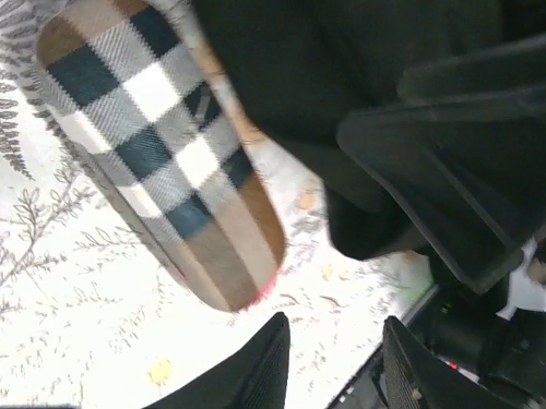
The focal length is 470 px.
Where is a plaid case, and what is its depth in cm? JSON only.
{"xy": [128, 94], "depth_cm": 17.8}
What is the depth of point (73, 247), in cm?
21.5
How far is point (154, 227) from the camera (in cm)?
20.7
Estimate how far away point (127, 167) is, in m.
0.186
